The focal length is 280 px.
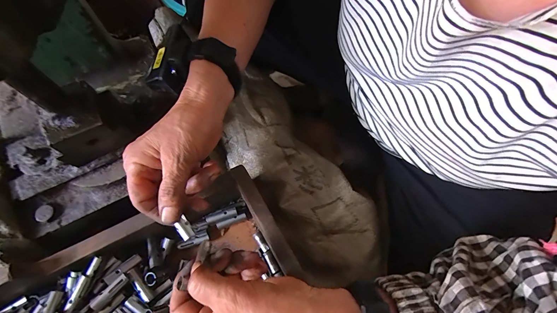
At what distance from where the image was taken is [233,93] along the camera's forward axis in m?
0.305

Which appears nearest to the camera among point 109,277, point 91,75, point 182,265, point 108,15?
point 109,277

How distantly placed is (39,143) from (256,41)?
0.282 metres

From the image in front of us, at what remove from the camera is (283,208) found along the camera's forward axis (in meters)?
0.357

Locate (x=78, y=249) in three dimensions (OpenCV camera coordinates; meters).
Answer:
(-0.200, 0.093, 0.277)

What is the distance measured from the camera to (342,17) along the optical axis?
0.307 m

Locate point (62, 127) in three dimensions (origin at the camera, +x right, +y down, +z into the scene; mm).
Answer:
(-207, -28, 266)

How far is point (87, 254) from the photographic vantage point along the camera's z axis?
27.8cm

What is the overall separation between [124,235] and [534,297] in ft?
1.172

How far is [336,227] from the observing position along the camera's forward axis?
0.342m

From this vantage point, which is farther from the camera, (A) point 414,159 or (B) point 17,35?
(A) point 414,159

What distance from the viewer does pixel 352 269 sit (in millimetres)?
323

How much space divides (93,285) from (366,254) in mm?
297

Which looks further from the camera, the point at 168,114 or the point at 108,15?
the point at 108,15

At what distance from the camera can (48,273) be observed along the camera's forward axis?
26.6 cm

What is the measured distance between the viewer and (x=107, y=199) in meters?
0.325

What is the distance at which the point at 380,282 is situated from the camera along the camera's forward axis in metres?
0.245

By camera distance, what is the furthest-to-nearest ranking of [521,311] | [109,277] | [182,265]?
1. [182,265]
2. [109,277]
3. [521,311]

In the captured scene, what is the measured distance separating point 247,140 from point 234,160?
32 mm

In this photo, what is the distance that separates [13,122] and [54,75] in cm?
8.0

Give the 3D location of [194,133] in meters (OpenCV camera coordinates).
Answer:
(-0.073, -0.020, 0.241)

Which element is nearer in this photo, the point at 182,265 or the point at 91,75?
the point at 182,265

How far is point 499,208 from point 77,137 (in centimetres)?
45.6
